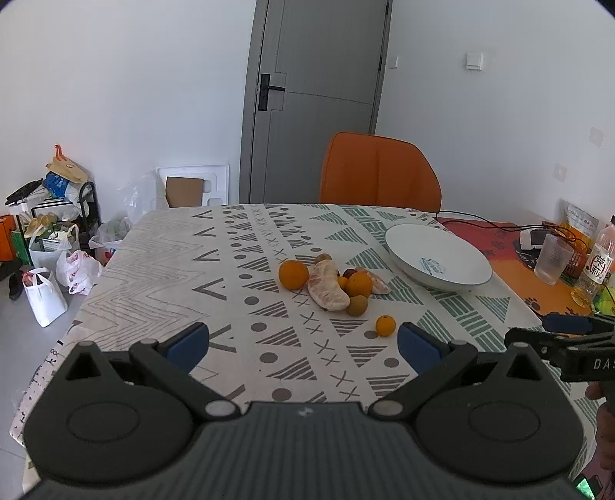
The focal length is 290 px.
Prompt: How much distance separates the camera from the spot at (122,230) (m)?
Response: about 1.471 m

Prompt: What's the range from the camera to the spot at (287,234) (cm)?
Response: about 51.6 cm

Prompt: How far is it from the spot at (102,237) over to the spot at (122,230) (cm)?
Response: about 14.2 cm

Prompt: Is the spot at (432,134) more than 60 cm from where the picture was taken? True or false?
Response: true

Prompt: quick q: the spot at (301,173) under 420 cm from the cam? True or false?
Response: true

